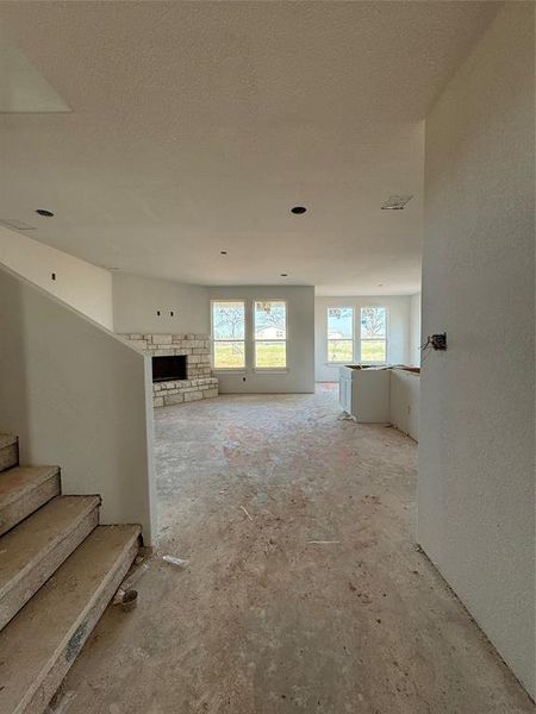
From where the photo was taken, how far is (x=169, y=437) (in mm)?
4277

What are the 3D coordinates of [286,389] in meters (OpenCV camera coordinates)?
(0.46, 0.82, 7.79)

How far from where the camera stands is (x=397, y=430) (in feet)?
14.5

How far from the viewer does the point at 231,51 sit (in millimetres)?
1377

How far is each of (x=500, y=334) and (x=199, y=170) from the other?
2285 mm

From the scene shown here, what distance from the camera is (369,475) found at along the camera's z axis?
2.92 metres

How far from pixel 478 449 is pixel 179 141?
95.5 inches

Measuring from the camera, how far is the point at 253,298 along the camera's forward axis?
767cm

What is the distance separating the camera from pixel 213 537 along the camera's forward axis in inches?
79.7

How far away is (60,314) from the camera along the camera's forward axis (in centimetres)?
182

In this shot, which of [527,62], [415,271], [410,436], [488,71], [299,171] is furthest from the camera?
[415,271]

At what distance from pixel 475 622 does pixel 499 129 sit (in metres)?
2.06

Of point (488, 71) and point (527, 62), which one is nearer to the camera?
point (527, 62)

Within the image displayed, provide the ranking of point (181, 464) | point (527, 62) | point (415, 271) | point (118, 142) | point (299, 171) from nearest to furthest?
1. point (527, 62)
2. point (118, 142)
3. point (299, 171)
4. point (181, 464)
5. point (415, 271)

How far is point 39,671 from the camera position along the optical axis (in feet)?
3.43

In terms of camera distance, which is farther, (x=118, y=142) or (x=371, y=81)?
(x=118, y=142)

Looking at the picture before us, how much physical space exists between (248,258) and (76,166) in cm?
291

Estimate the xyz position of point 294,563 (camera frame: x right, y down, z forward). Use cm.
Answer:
(15, 118, 178)

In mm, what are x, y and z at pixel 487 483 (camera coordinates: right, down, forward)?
(904, 522, 1280)

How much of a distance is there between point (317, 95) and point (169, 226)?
2431mm

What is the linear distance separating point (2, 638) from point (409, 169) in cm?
346

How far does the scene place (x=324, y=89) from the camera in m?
1.58

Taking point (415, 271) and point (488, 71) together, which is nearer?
point (488, 71)
